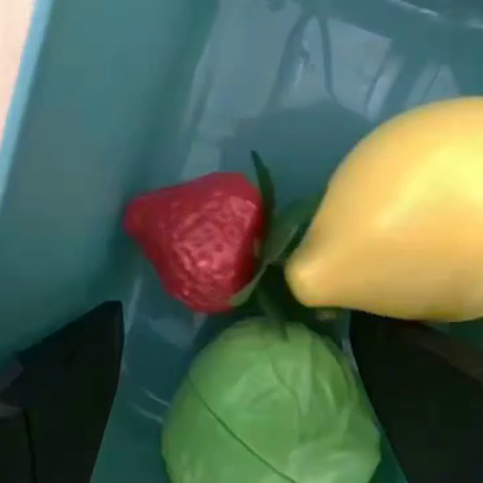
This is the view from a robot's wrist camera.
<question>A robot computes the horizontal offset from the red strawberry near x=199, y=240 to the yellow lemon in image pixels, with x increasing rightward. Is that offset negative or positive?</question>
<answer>positive</answer>
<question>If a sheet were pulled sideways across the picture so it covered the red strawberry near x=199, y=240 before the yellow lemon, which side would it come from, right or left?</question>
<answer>left</answer>
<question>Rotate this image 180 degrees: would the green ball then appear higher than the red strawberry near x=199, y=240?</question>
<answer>yes</answer>
